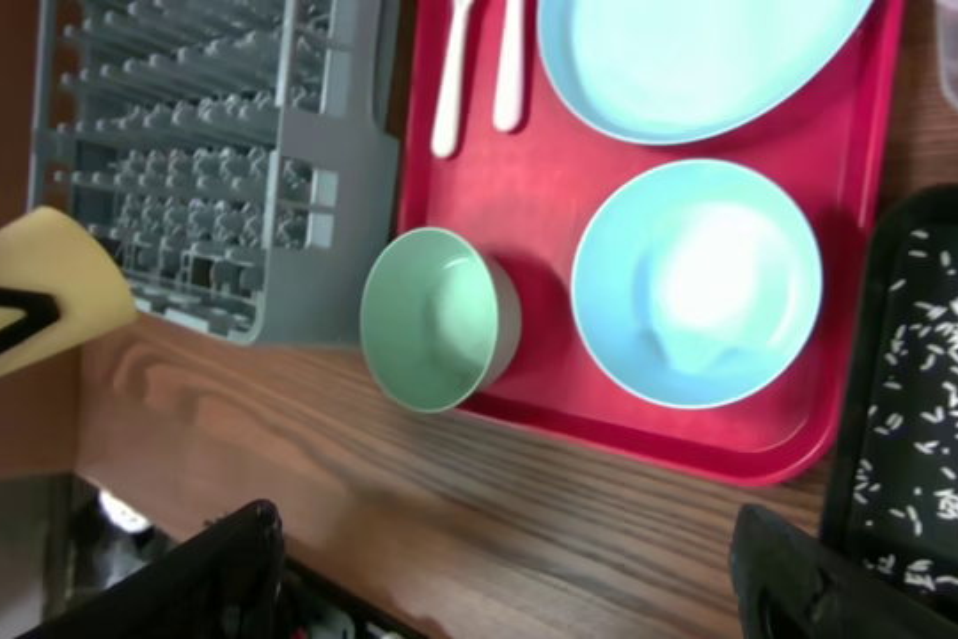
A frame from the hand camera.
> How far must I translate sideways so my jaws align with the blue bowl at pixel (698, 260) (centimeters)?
10.3 right
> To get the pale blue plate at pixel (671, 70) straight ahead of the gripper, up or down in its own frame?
up
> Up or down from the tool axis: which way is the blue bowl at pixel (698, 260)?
down
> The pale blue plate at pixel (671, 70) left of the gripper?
no
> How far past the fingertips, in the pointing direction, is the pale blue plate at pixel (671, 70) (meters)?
0.280
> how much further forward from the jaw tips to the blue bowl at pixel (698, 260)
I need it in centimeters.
22.5
